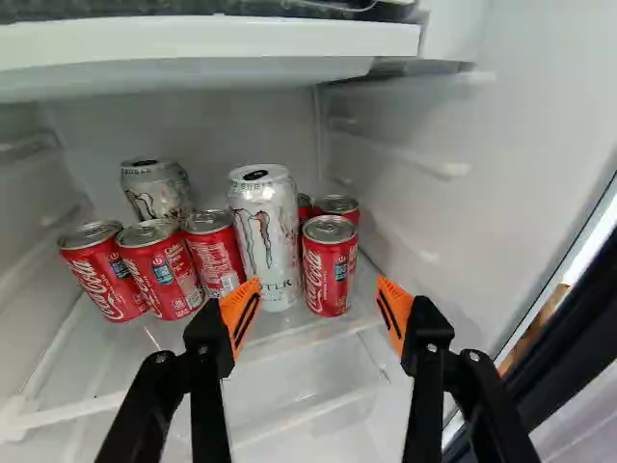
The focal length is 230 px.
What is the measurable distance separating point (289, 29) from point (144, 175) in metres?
0.209

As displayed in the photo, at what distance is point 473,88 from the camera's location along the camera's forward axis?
0.157 meters

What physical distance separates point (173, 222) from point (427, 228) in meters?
0.264

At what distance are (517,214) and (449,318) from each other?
117 millimetres

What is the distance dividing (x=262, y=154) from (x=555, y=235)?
1.313ft

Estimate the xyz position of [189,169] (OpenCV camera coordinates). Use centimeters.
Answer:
(-21.6, -12.2, 38.3)

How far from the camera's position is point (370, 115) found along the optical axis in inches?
10.80

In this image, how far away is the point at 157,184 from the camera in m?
0.243

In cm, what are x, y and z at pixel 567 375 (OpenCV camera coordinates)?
(16.5, 8.9, 14.5)

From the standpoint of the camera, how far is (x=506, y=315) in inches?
6.71

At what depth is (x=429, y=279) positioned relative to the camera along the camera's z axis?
0.774 feet

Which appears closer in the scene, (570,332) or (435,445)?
(435,445)

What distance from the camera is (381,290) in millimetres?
178

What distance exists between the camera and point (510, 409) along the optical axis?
0.088m

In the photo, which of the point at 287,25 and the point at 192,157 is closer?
the point at 287,25

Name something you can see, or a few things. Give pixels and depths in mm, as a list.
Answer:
- tall silver can (264, 236): 214 mm
- short red can (328, 265): 220 mm
- white ledge (203, 44): 109 mm

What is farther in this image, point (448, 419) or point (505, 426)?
point (448, 419)

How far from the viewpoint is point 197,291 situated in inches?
10.35
